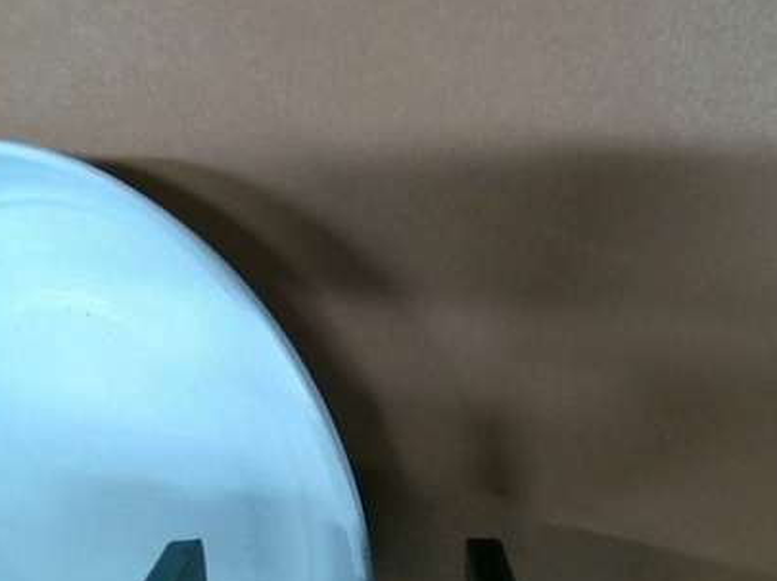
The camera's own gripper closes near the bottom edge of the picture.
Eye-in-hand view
**How far left or right should I steer the arm to line up with the plate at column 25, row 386? Tell me briefly.**
Maybe 88mm to the left.

**Vertical offset of the plate w.r.t. gripper axis, gripper frame. Tell me briefly.**
32mm up in the tool frame.

**What's the camera's distance to the plate? Tell me briefly.**
Close to 206mm.

